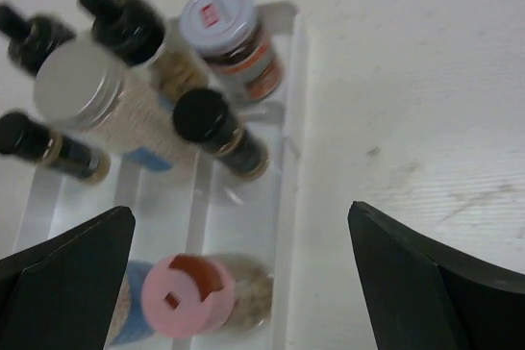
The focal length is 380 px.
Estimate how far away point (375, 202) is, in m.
0.30
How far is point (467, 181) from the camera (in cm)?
28.4
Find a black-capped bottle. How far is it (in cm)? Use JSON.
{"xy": [18, 137], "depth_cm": 30.3}
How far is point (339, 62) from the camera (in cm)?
35.1
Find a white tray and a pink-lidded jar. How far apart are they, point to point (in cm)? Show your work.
White tray: pixel (205, 212), depth ≈ 34.1 cm
Pink-lidded jar: pixel (194, 294), depth ≈ 21.0 cm
Offset in the image plane ≈ 3.1 cm
Depth offset = 34.1 - 21.0 = 13.1 cm
Straight-line distance = √(offset in the image plane² + depth offset²) = √(3.1² + 13.1²) = 13.5 cm
